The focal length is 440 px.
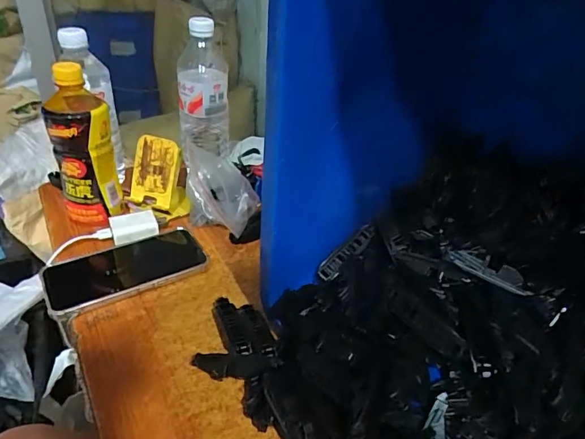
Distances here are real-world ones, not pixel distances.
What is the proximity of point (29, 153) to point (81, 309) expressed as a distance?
0.565 m

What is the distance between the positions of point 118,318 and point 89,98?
264 mm

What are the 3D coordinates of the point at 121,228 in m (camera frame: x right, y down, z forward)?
(-0.206, 0.011, 0.534)

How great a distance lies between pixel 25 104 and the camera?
46.76 inches

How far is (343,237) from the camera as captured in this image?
1.560 feet

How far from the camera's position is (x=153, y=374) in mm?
394

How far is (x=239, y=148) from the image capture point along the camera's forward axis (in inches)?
28.73

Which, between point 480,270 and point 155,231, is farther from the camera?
point 155,231

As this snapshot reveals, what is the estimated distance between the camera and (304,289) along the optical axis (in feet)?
1.429

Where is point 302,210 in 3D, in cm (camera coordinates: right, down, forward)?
(1.0, -0.8, 42.7)

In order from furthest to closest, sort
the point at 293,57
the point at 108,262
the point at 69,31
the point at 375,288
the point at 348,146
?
the point at 108,262
the point at 69,31
the point at 348,146
the point at 375,288
the point at 293,57

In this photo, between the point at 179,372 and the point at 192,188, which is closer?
the point at 179,372

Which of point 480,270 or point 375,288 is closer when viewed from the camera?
point 480,270

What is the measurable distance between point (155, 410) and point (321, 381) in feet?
0.457

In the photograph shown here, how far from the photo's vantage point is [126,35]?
1.816 meters

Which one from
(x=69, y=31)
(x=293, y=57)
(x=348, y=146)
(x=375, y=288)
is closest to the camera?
(x=293, y=57)

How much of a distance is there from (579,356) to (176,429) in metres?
0.309

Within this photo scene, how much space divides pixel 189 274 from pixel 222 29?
1.382 m

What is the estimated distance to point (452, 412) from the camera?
0.335 m

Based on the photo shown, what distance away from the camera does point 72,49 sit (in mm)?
535

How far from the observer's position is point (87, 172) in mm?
519

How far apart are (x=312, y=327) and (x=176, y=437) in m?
0.140

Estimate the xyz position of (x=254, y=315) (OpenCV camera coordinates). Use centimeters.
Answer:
(-3.8, 9.7, 44.6)
